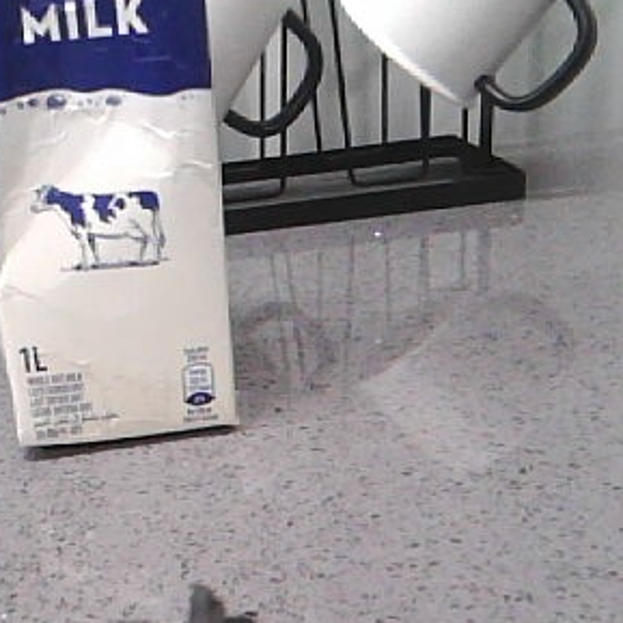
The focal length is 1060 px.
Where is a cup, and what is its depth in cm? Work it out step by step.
Pixel: (447, 29)
Edge pixels: (376, 44), (596, 44)
Apparent size = 596 − 376 = 220 px
Physical size ≈ 10.6 cm
Depth = focal length × physical size / apparent size = 1060 × 10.6 / 220 = 51.1 cm
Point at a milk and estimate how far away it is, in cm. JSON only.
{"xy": [87, 67], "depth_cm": 30.4}
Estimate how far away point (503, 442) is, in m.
0.332
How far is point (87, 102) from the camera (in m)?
0.308
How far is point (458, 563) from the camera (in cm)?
27.3
